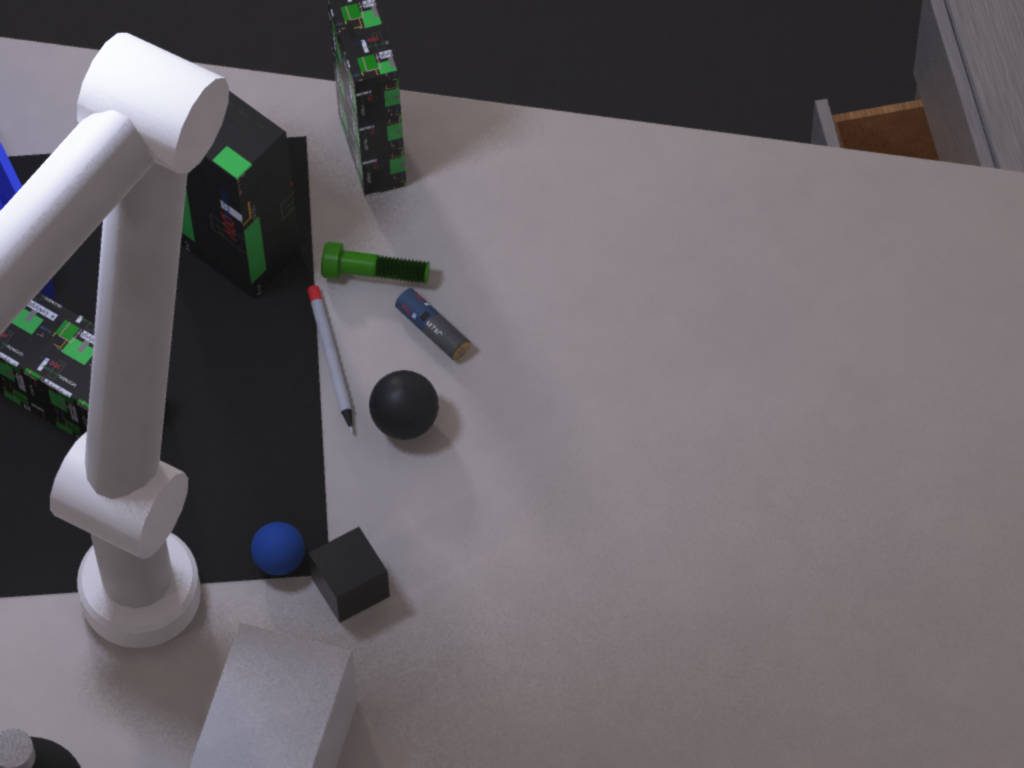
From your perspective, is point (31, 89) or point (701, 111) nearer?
point (31, 89)

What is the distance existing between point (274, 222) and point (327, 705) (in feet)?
1.450

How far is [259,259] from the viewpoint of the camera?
3.368 m

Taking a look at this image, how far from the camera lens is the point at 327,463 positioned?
333.2 centimetres

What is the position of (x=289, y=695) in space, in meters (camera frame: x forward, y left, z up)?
(3.129, 0.170, -0.238)

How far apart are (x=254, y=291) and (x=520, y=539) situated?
0.316 metres

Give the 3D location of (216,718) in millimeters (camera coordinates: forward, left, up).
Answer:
(3121, 225, -255)

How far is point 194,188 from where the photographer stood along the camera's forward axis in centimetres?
331.8

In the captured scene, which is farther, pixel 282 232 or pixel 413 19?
pixel 413 19

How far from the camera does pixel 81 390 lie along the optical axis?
3.284 m

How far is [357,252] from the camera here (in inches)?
133.93

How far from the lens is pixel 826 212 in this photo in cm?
344.0

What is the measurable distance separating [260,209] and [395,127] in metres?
0.144

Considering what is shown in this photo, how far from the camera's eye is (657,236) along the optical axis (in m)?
3.431

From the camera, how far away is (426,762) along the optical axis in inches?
126.05

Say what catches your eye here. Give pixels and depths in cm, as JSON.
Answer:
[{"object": "pen", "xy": [331, 354], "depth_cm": 336.8}, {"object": "cube", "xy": [349, 574], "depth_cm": 323.1}]

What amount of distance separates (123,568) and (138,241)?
0.371m

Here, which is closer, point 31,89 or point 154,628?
point 154,628
